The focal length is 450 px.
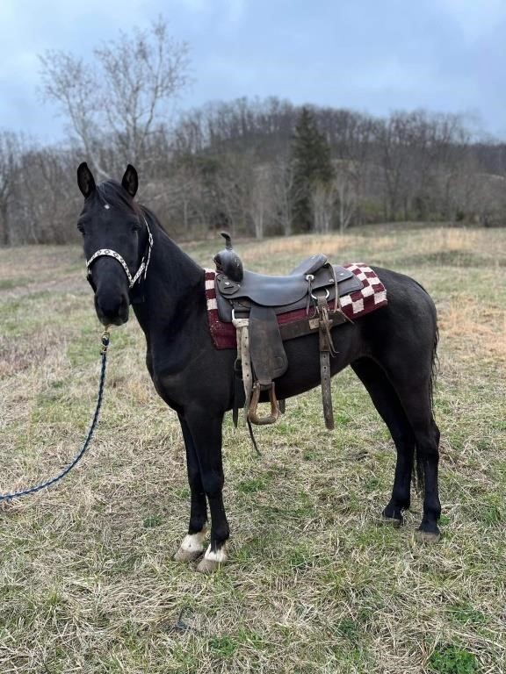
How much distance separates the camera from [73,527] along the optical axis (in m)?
3.19

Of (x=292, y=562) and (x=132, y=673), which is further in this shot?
(x=292, y=562)

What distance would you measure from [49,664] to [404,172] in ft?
179

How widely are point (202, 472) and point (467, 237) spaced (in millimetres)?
18898

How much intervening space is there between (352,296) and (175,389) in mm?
1184

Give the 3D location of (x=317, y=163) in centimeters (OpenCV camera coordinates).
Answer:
(600, -1613, 4200)

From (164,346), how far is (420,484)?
1.95 m

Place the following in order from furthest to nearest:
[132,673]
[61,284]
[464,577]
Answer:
[61,284]
[464,577]
[132,673]

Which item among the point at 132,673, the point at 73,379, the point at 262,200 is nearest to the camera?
the point at 132,673

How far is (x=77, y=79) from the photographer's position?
961 inches

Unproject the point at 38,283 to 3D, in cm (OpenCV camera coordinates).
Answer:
(-839, -211, 1766)

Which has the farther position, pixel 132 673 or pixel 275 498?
pixel 275 498

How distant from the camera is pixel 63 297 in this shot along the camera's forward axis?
486 inches

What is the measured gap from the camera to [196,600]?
8.26ft

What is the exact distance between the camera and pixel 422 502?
10.6 feet

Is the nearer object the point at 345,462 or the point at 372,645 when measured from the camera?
the point at 372,645

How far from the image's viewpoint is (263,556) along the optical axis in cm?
284

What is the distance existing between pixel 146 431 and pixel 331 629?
2683 millimetres

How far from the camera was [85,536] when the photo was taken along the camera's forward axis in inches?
122

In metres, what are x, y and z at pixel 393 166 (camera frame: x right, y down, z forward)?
(15.75, -19.20, 50.78)

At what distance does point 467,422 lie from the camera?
14.3 ft

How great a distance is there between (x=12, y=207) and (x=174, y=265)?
52.5 meters

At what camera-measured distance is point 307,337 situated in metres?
2.73
